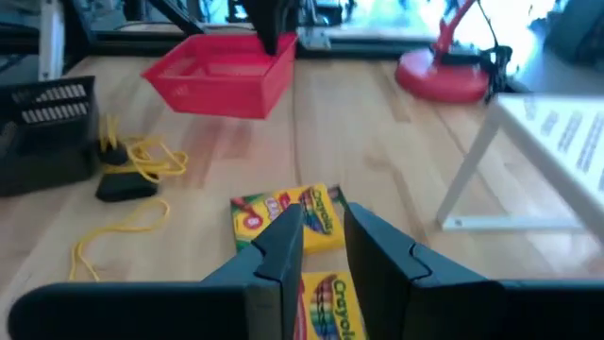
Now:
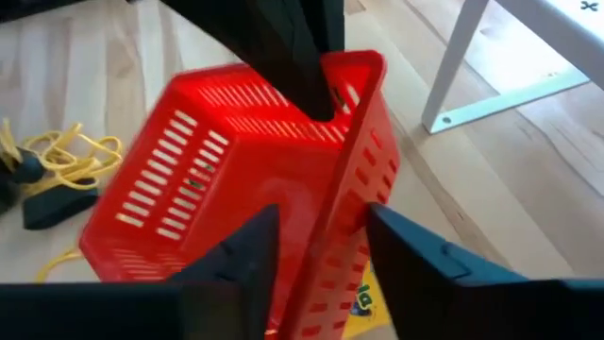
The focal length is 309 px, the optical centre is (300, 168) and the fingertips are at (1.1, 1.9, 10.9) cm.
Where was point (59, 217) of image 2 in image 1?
[123, 197]
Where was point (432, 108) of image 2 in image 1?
[446, 207]
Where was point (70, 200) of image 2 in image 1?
[137, 185]
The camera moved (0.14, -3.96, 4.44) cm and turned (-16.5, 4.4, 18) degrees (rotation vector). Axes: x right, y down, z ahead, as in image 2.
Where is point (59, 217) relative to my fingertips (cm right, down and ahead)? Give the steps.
Same point in image 1: (123, 197)
Lens distortion: small
Without the rotation = (123, 197) rotated by (16.5, -4.4, -18) degrees = (97, 168)
Parallax in y = 168 − 217 = -49 px
Pixels from centre = 168 − 168 = 0 px
Depth = (focal length × move down − pixels from centre × move ahead) / parallax = (309 × (-3.96) − 0 × 4.44) / (-49) = (-1223.64 − 0) / (-49) = -1223.64 / (-49) = 25.0 cm
Right of the camera ≈ -19.8 cm
Down from the camera ≈ 4.0 cm
Offset = (right, down, depth) − fingertips = (-19.8, 4.0, 25.0) − (1.1, 1.9, 10.9) = (-20.9, 2.1, 14.1) cm
Between the fingers? no
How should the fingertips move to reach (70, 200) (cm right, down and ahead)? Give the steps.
Same point in image 1: (137, 185)
Lens distortion: small
Without the rotation = (137, 185) rotated by (16.5, -4.4, -18) degrees = (105, 152)
Parallax in y = 152 − 200 = -48 px
Pixels from centre = 152 − 168 = -16 px
Depth = (focal length × move down − pixels from centre × move ahead) / parallax = (309 × (-3.96) − (-16) × 4.44) / (-48) = (-1223.64 − (-71.04)) / (-48) = -1152.6 / (-48) = 24.0 cm
Right of the camera ≈ -18.1 cm
Down from the camera ≈ 2.5 cm
Offset = (right, down, depth) − fingertips = (-18.1, 2.5, 24.0) − (1.1, 1.9, 10.9) = (-19.2, 0.6, 13.1) cm
Between the fingers? no
